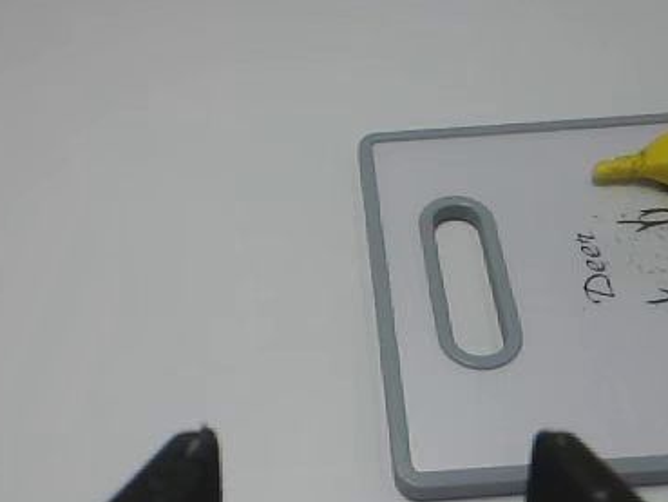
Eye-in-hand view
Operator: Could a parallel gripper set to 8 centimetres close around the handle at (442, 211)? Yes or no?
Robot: Yes.
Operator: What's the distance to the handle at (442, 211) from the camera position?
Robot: 472 millimetres.
